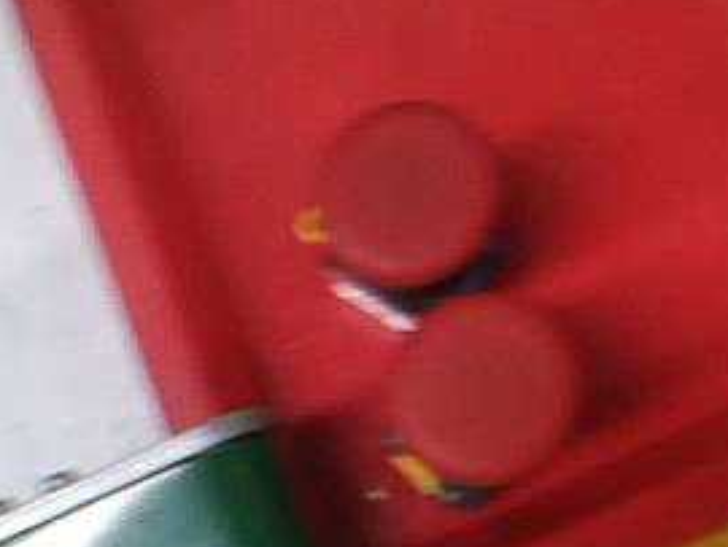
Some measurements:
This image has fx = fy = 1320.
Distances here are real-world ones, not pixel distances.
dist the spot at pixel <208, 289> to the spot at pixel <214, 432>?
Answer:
It's about 7.5 cm.
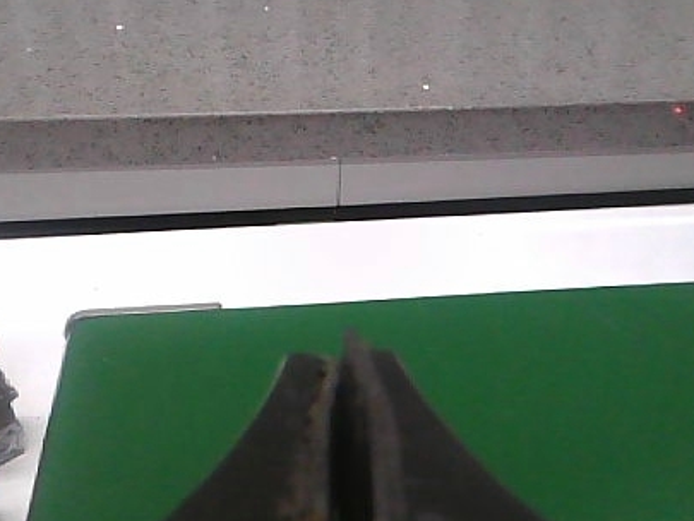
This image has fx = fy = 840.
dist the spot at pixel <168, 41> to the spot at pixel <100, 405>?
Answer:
It's about 35.0 cm.
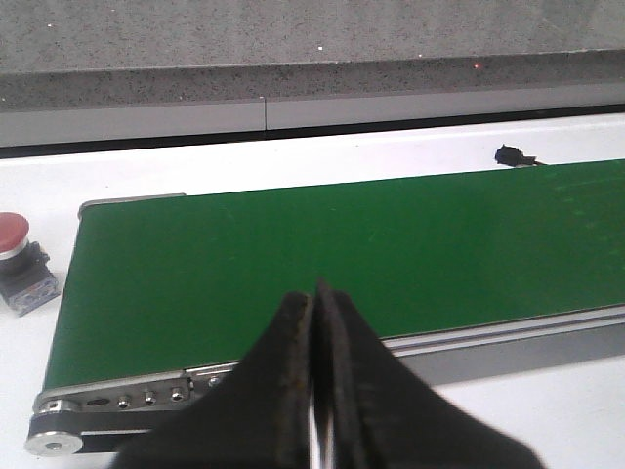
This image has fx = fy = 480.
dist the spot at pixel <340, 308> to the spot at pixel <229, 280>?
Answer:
It's about 22.7 cm.
